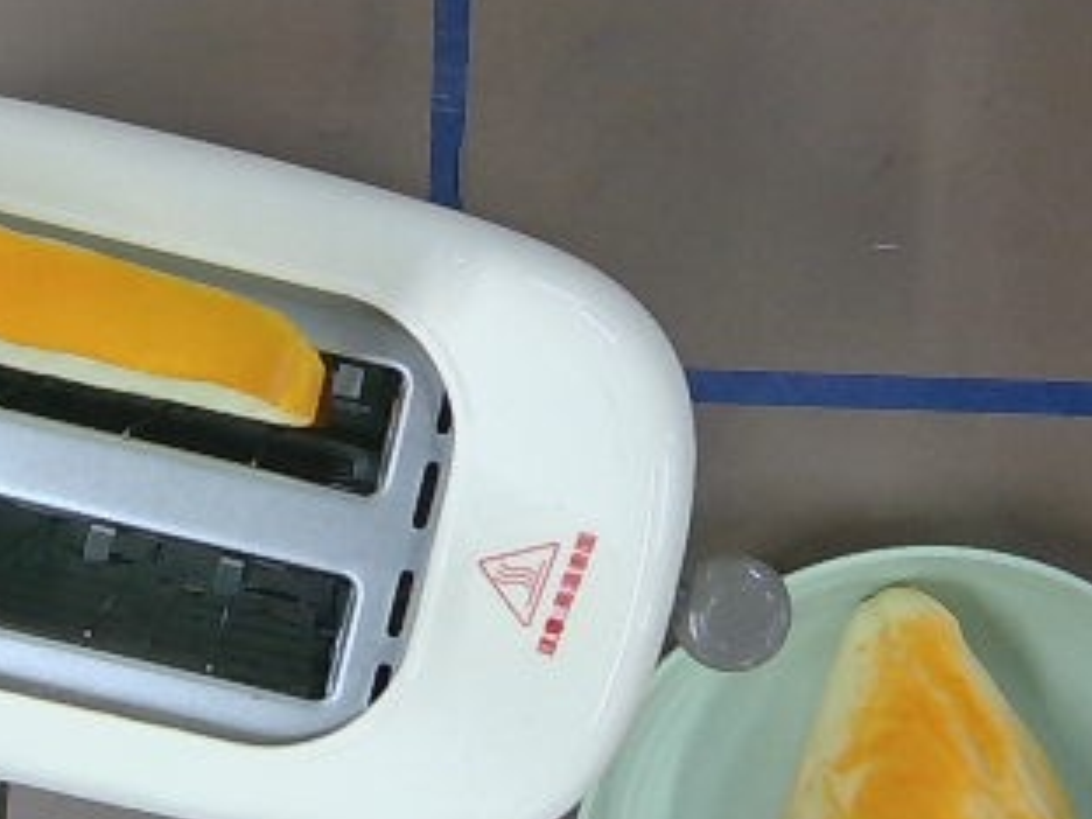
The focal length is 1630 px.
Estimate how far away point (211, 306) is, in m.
0.241
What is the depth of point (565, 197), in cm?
46.5
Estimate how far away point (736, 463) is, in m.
0.477
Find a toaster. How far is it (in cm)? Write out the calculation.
Position in the image: (362, 628)
Edge pixels: (46, 785), (189, 140)
Apparent size = sqrt((189 - 46)**2 + (785 - 140)**2) = 661 px
Actual size ~ 12.9 cm
Distance = focal length * actual size / apparent size = 1630 * 12.9 / 661 = 31.8 cm
